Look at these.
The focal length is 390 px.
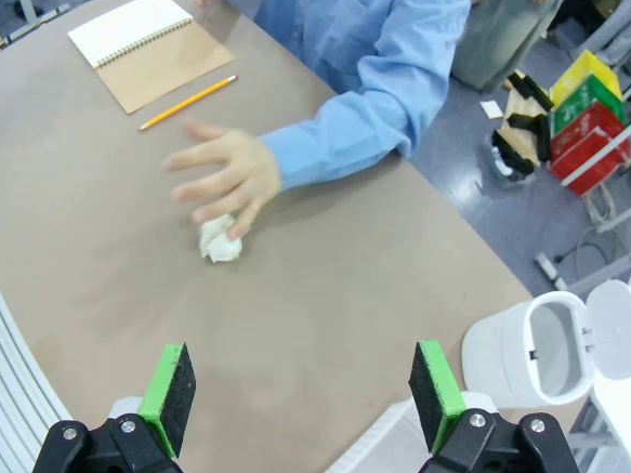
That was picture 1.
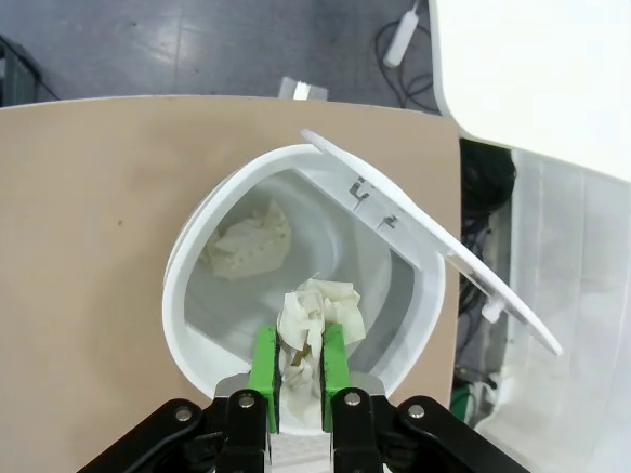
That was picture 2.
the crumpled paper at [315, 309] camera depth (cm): 14
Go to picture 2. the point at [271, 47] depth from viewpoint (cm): 117
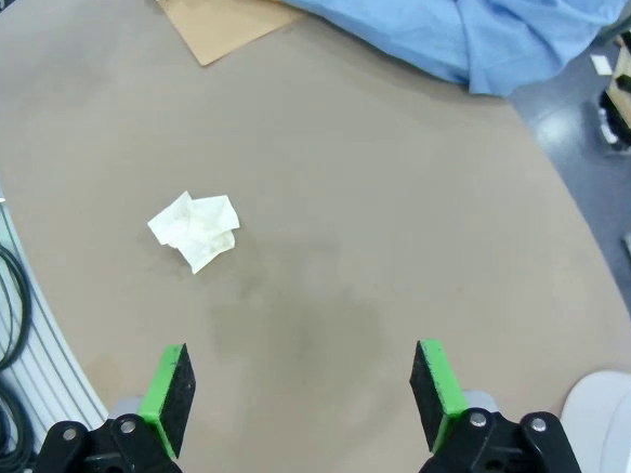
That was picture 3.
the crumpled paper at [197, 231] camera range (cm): 37
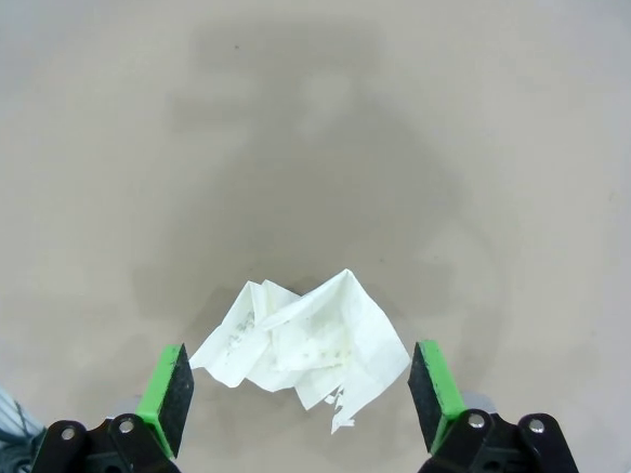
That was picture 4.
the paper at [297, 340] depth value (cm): 17
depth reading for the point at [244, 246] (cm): 18
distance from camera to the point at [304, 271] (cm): 18
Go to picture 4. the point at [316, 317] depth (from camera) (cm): 17
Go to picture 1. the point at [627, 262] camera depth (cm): 129
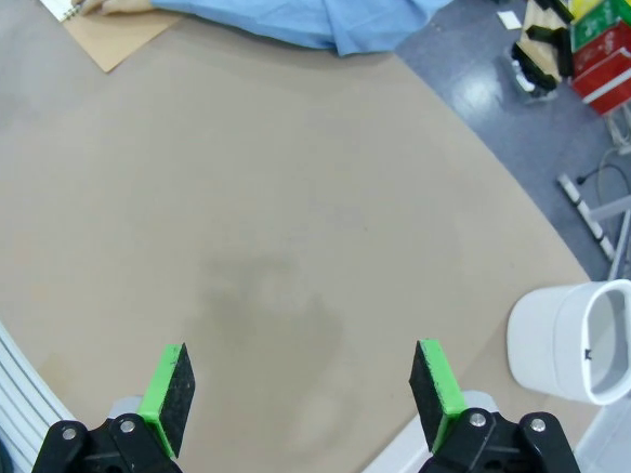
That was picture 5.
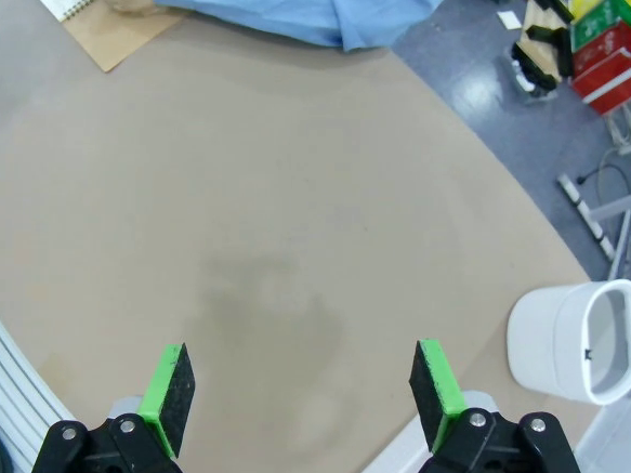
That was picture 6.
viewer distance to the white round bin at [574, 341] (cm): 32
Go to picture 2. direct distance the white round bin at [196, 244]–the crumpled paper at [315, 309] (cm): 6
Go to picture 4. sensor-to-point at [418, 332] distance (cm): 19
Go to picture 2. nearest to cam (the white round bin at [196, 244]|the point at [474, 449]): point at [474, 449]
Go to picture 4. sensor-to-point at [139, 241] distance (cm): 18
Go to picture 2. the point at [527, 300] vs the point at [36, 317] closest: point at [36, 317]
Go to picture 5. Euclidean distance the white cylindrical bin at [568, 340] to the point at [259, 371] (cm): 32
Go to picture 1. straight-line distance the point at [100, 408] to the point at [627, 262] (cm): 182
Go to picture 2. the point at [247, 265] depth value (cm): 27
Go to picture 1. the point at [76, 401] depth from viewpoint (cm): 38
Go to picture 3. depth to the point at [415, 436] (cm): 37
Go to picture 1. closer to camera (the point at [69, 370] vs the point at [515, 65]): point at [69, 370]
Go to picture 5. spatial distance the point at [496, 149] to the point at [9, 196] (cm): 166
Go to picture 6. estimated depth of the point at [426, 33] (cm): 156
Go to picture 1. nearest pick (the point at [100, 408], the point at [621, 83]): point at [100, 408]
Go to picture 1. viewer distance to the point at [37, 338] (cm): 39
